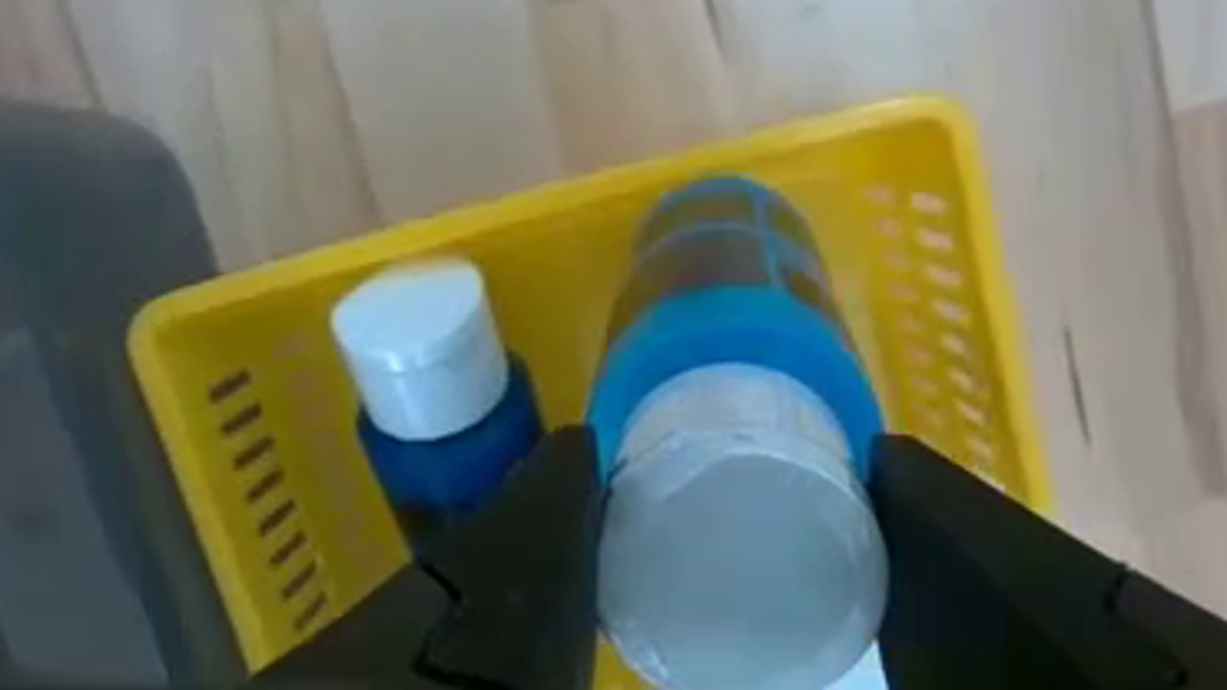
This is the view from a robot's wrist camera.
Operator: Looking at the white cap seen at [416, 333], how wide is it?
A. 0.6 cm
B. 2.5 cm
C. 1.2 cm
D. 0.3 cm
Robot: B
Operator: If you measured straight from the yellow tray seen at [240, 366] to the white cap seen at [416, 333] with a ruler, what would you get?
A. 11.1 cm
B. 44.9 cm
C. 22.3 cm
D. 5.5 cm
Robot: D
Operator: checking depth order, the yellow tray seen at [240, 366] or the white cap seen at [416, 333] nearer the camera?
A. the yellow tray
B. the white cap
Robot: B
